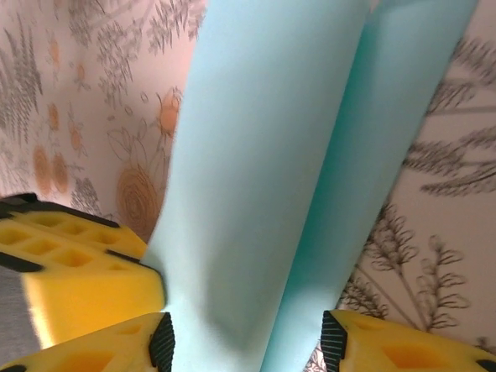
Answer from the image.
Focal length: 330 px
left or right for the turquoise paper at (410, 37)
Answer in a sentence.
The answer is right.
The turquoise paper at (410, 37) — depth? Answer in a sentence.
Its depth is about 7.3 cm.
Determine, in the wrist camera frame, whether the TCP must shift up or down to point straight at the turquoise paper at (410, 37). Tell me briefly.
In the picture, up.
